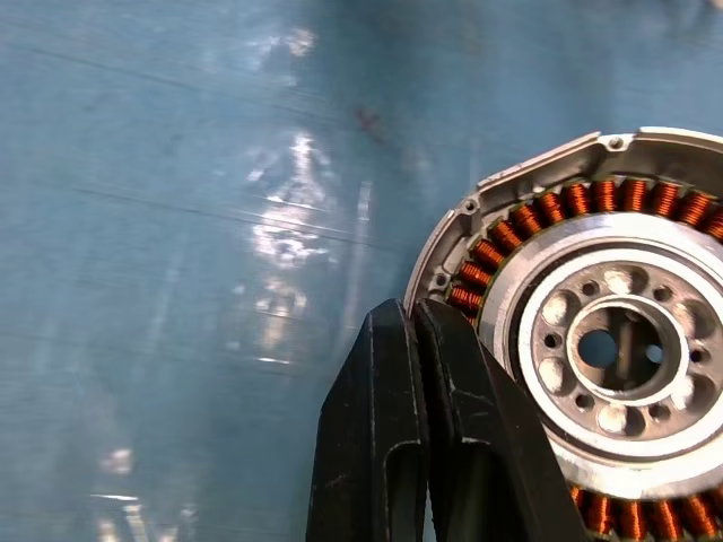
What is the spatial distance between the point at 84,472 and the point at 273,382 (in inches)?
1.92

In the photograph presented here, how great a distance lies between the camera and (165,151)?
0.414 ft

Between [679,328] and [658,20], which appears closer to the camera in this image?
[679,328]

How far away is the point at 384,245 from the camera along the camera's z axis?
0.13 metres

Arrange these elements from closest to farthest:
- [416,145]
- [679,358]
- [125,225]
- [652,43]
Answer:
[679,358] < [125,225] < [416,145] < [652,43]

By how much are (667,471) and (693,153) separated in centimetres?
6.9

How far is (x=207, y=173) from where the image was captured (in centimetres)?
12.7

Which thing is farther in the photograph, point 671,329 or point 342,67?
point 342,67

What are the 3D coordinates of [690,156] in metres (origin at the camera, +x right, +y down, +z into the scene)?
(0.076, -0.027, 0.098)

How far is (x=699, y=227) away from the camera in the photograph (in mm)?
100

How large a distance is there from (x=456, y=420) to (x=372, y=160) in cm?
9.7

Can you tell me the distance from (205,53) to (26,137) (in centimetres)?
5.6

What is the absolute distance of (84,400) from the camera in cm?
10.8

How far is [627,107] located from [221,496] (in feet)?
0.62

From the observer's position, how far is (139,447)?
0.11m

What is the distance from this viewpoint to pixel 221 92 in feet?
0.44

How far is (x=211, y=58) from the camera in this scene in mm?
136

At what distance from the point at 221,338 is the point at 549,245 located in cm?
8.6

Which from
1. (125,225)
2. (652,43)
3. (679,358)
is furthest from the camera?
(652,43)

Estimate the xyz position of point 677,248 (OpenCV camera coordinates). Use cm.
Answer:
(7.2, -0.6, 9.7)

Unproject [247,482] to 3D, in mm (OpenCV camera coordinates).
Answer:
(-27, 52, 110)

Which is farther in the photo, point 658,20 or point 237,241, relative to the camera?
point 658,20

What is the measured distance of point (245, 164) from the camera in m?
0.13
